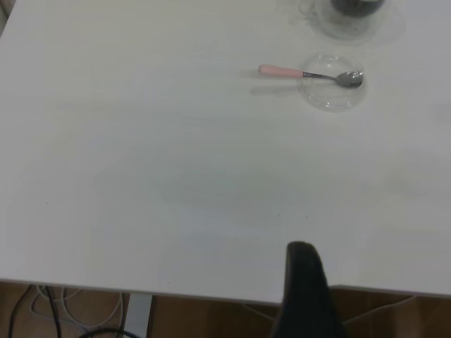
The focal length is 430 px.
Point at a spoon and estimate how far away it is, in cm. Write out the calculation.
Position in the image: (349, 79)
Opposite edges: (259, 72), (363, 80)
Size in the image = sqrt((363 - 259)^2 + (80 - 72)^2) = 104 px
Real size ≈ 13.6 cm
Distance from the camera = focal length * real size / size in the image = 430 * 13.6 / 104 = 56.2 cm
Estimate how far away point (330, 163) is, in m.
0.521
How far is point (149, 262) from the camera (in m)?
0.464
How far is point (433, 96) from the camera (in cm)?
56.7
